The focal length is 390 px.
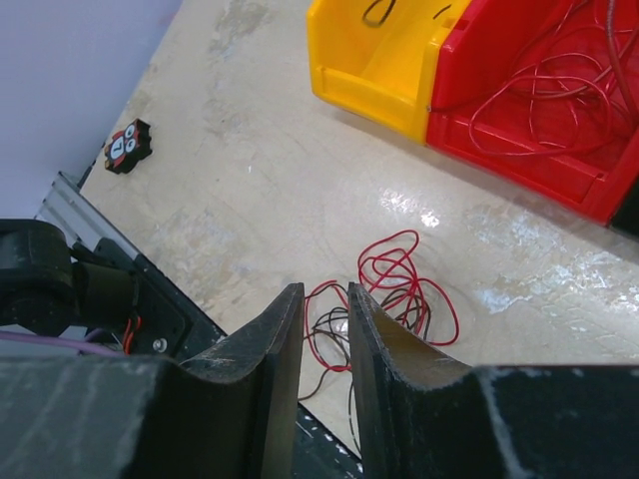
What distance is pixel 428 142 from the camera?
271 mm

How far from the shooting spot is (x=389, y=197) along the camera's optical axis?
310 millimetres

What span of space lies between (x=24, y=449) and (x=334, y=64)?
13.42 inches

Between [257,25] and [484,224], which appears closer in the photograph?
[484,224]

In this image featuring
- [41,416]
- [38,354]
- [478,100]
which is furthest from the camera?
[38,354]

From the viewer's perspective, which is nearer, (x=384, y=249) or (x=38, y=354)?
(x=384, y=249)

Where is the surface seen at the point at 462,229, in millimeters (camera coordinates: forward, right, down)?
(275, 95, -12)

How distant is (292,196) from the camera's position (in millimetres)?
359

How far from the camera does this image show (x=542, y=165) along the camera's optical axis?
0.219 metres

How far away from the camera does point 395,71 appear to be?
13.15 inches

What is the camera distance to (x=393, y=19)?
13.52 inches

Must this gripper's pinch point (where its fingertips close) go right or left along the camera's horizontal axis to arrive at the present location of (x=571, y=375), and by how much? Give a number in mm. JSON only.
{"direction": "right", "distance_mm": 22}

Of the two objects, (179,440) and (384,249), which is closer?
(179,440)

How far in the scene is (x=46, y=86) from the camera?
0.528 metres

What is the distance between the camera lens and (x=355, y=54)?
33.5 cm

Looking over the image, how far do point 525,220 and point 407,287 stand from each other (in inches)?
3.56

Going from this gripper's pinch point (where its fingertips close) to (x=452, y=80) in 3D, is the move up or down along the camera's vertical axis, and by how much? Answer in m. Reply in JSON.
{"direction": "up", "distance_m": 0.118}

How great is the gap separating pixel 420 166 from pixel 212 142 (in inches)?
9.68

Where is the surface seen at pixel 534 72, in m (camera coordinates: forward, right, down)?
(0.269, 0.143, -0.120)

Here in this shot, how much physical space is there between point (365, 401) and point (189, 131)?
1.451ft

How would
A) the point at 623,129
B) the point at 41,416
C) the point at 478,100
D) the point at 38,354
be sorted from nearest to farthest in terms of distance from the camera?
the point at 41,416, the point at 623,129, the point at 478,100, the point at 38,354

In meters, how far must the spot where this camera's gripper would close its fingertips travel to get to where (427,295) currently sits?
0.146

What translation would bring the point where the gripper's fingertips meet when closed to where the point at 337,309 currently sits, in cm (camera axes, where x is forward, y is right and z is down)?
(15.8, 1.0, 3.2)

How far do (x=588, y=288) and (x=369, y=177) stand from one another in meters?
0.173

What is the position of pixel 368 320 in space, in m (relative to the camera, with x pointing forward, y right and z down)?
(0.103, 0.011, 0.020)

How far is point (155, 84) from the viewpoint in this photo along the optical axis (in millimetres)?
528

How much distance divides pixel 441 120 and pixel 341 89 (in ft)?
0.316
